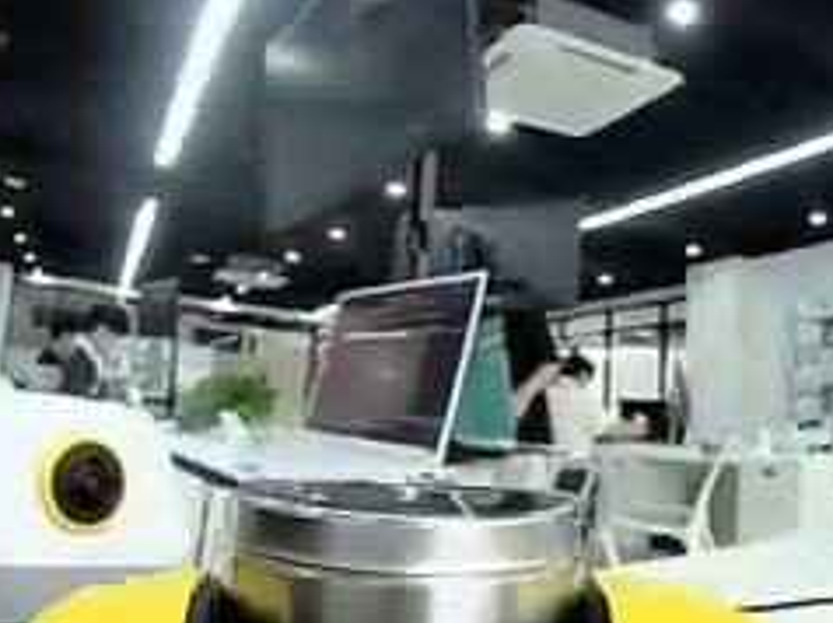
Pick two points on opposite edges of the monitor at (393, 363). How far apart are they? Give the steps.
Actual span ≈ 21.4 cm
Edges: (375, 437), (414, 281)
Span in the image = √((414 − 375)² + (437 − 281)²) = 161 px
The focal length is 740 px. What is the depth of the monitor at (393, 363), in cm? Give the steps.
Depth = focal length × actual span ÷ span in the image = 740 × 21.4 ÷ 161 = 98.4 cm
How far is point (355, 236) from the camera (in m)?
5.647
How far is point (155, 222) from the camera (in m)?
6.022
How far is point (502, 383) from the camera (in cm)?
195.6
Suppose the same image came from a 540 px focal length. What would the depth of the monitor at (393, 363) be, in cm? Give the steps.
Depth = focal length × actual span ÷ span in the image = 540 × 21.4 ÷ 161 = 71.8 cm
